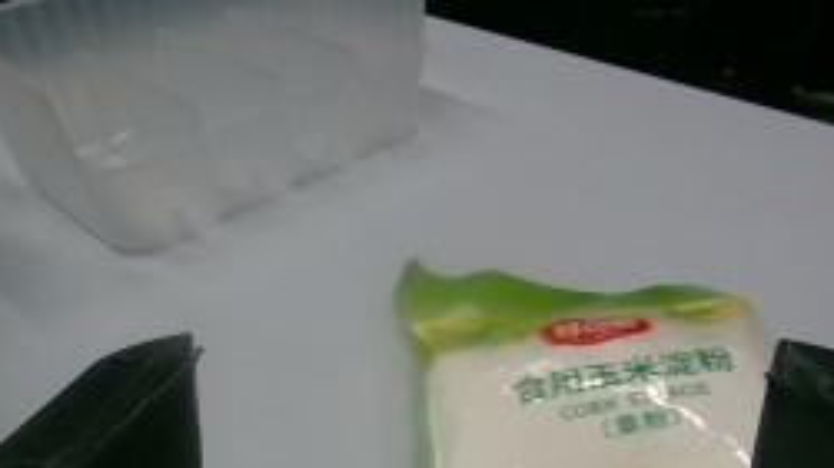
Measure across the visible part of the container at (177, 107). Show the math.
Physical span ≈ 23.7 cm
Edges: (9, 143), (420, 46)
Span in pixels = √((420 - 9)² + (143 - 46)²) = 422 px
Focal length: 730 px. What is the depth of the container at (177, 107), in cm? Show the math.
Depth = focal length × physical span / span in pixels = 730 × 23.7 / 422 = 41.0 cm
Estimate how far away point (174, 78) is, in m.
0.449
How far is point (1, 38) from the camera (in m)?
0.385
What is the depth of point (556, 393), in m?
0.242
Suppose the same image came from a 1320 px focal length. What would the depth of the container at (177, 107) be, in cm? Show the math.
Depth = focal length × physical span / span in pixels = 1320 × 23.7 / 422 = 74.1 cm
